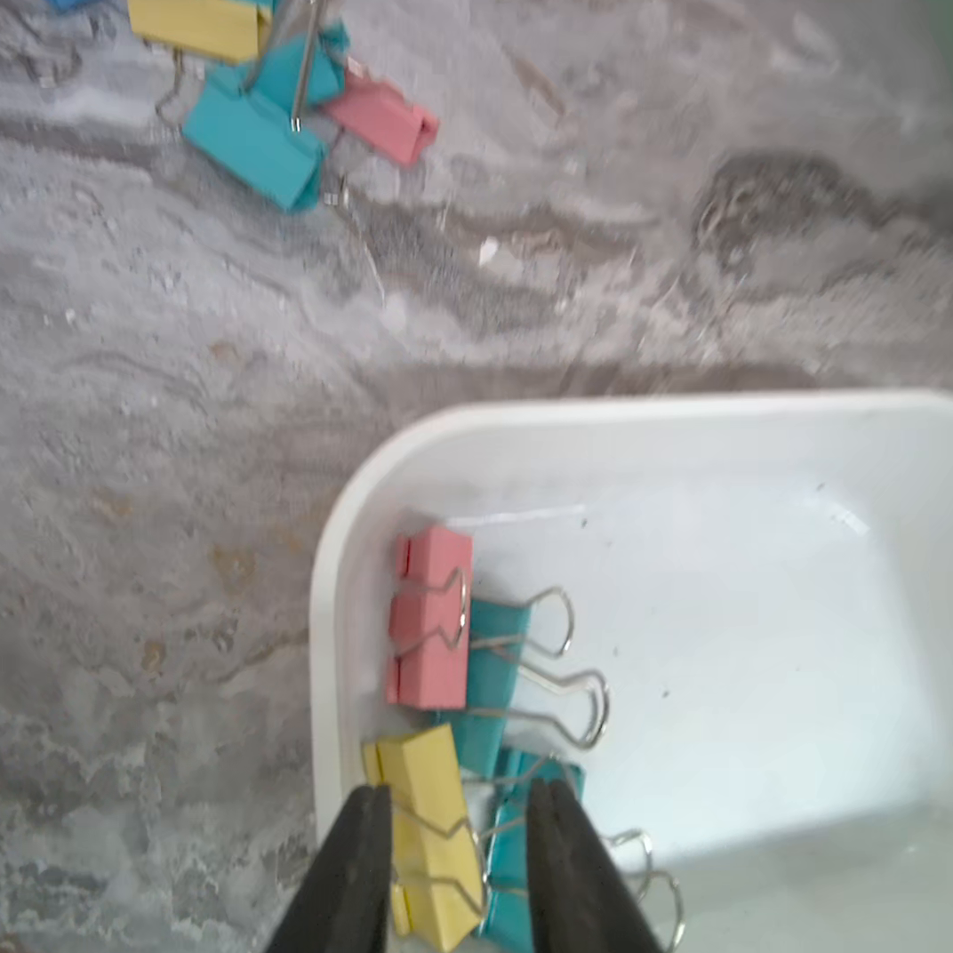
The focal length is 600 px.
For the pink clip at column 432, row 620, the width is 2.4 centimetres.
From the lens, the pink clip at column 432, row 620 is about 17.3 centimetres away.
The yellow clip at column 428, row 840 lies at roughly 15.9 centimetres from the camera.
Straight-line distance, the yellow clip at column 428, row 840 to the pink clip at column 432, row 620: 5.3 centimetres.
